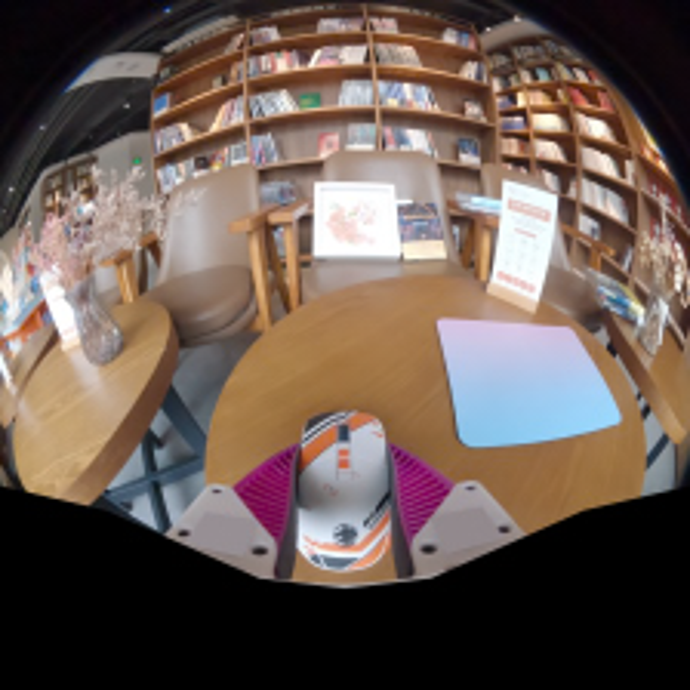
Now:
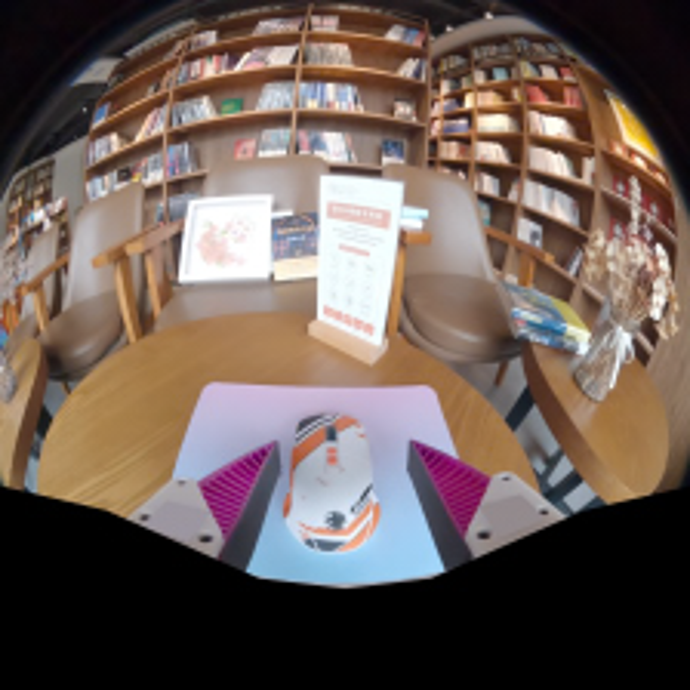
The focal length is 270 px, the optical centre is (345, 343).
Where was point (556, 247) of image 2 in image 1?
[611, 244]
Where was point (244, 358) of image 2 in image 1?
[452, 304]
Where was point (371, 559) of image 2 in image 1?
[579, 414]
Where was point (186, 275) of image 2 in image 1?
[319, 250]
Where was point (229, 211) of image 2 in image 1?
[356, 195]
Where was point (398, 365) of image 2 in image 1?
[548, 315]
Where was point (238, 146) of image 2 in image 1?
[322, 139]
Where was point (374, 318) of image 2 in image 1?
[535, 281]
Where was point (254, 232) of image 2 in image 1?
[380, 216]
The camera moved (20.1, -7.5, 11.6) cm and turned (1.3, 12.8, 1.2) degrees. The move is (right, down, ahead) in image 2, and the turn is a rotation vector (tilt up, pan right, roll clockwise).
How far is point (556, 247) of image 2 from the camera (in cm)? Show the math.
In image 1: (611, 244)
Lens distortion: too large to triangulate
Depth by eye ≈ 163.0 cm
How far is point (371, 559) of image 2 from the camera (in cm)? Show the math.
In image 1: (579, 414)
Lens distortion: too large to triangulate
Depth by eye ≈ 14.8 cm
